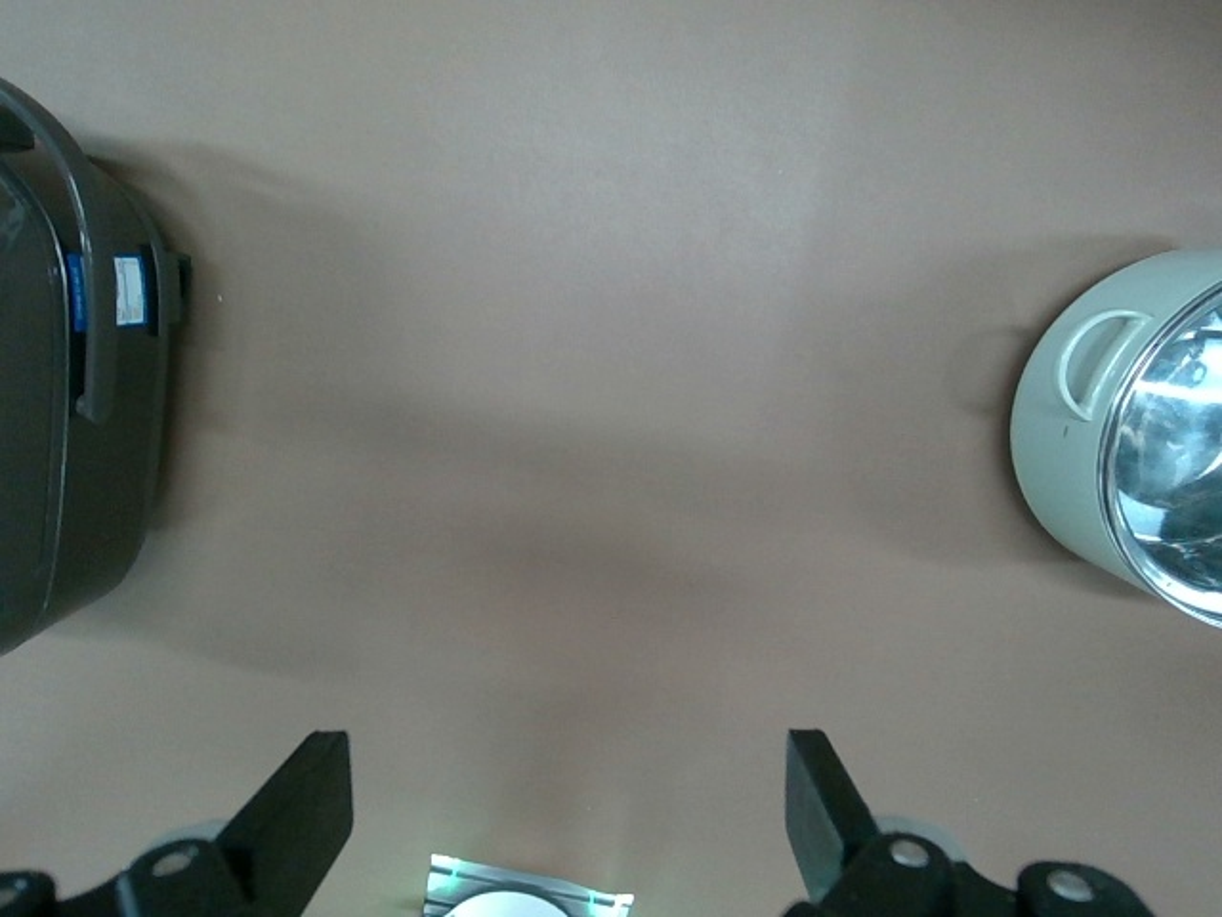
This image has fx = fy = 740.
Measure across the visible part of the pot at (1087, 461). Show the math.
True size ≈ 21.5 cm
Opposite edges: (1116, 272), (1116, 575)
Size in pixels = 575 − 272 = 303 px
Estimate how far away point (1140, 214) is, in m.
0.55
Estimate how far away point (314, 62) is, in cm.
53.7
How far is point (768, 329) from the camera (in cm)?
57.5
